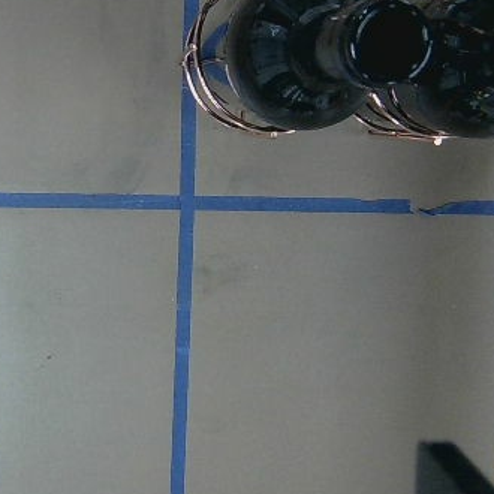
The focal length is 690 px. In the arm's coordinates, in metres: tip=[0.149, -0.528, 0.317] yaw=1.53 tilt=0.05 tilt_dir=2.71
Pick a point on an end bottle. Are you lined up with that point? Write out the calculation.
End bottle: pixel (303, 48)
Spot straight below the gripper: (159, 268)
Gap right in the image ≈ 0.051 m
Gap up in the image ≈ 0.114 m
Image right, in the arm's axes = (cos(yaw), sin(yaw)) = (cos(1.53), sin(1.53)) = (0.041, 0.999)
Image up, in the arm's axes = (-sin(yaw), cos(yaw)) = (-0.999, 0.041)
Move = gap right * image right + gap up * image up = 0.051 * (0.041, 0.999) + 0.114 * (-0.999, 0.041) = (-0.112, 0.056) m
Target = tip + move = (0.149, -0.528) + (-0.112, 0.056) = (0.037, -0.472) m
Distance to move = sqrt((-0.112)^2 + 0.056^2) = 0.125 m
Lined up (within 0.02 m)? 0.125 >= 0.02, so no
